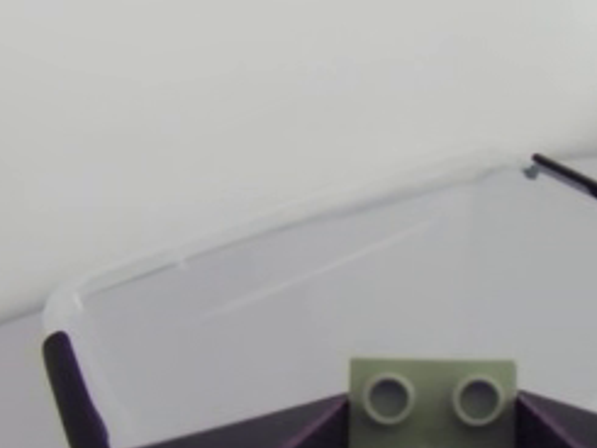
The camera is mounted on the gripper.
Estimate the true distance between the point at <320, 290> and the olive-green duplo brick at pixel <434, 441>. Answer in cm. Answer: ~41.3 centimetres
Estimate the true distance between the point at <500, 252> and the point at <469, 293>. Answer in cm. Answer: ~8.0 centimetres
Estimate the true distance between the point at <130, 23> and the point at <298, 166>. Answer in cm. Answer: ~23.4 centimetres
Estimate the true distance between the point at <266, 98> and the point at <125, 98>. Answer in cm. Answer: ~13.9 centimetres
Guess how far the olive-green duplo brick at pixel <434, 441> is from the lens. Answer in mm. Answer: Around 91 millimetres.
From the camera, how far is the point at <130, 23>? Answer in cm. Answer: Looks like 44.6 centimetres.
